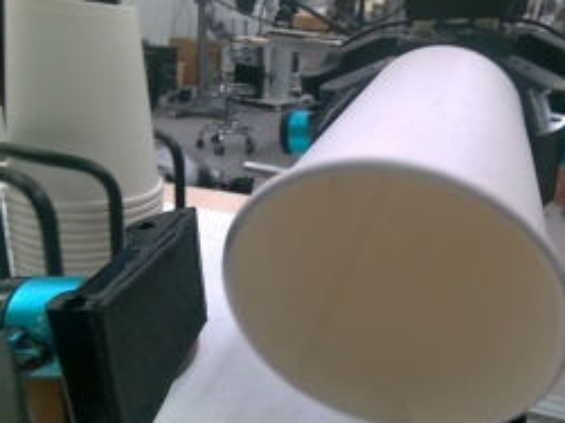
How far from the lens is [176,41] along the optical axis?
4372mm

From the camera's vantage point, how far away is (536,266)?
0.236 feet

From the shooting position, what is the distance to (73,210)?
241 mm

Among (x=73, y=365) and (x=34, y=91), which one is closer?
(x=73, y=365)

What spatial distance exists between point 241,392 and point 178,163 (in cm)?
13.8

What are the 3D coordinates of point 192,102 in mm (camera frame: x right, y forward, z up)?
(-712, 4149, 885)

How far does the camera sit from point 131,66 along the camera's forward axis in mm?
250

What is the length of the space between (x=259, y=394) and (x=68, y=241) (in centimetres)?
13.0

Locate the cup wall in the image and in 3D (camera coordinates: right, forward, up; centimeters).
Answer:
[399,275], at (2.0, 8.2, -1.1)

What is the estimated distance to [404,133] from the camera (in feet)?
0.28

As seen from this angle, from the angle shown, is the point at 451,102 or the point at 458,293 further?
the point at 451,102

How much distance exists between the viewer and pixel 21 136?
240mm

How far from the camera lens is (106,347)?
2.79 inches

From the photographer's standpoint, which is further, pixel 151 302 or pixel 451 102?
pixel 451 102

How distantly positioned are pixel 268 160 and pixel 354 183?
3.35 meters

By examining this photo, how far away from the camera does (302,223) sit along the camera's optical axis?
86 mm

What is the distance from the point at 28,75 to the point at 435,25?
0.18 m

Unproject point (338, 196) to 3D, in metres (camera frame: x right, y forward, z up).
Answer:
(0.009, 0.080, 0.002)
